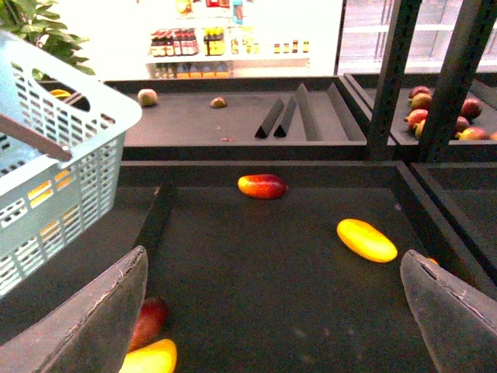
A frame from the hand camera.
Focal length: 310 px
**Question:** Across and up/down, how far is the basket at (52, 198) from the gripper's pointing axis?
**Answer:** It's 9.5 in to the left and 4.8 in down in the gripper's frame.

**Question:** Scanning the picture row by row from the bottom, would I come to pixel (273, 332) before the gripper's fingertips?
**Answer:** Yes.

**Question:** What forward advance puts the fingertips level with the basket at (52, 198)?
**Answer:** About 9.2 in, forward only.

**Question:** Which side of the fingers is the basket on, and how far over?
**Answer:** Around 9.5 in to the left.

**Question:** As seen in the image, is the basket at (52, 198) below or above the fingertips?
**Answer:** The basket at (52, 198) appears above the fingertips in the image.

